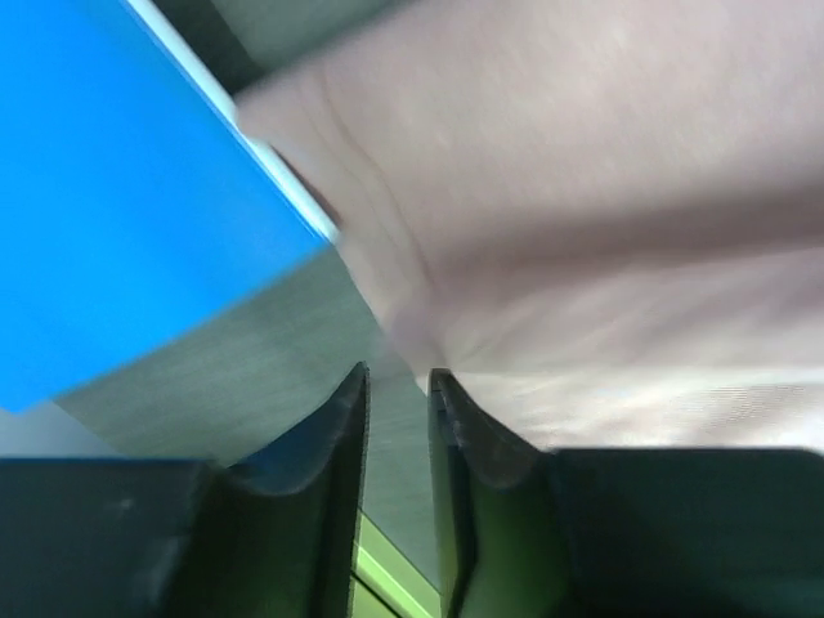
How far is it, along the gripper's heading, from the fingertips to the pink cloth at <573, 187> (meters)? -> 0.032
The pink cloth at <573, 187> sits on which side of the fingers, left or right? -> right
